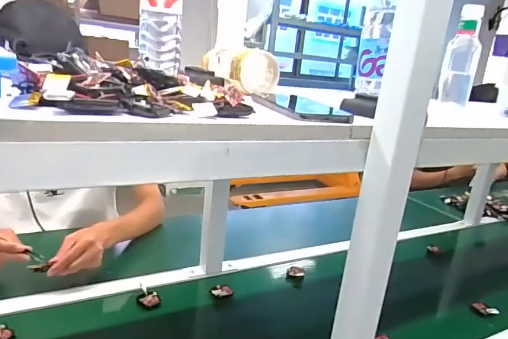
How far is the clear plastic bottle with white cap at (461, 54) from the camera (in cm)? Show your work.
Opposite edges: (473, 3), (451, 102)
Actual size ≈ 21.1 cm
Size in the image = √((473 - 451)² + (102 - 3)²) = 101 px
Focal length ≈ 420 px
Distance from the camera = focal length × actual size / size in the image = 420 × 21.1 / 101 = 87.7 cm
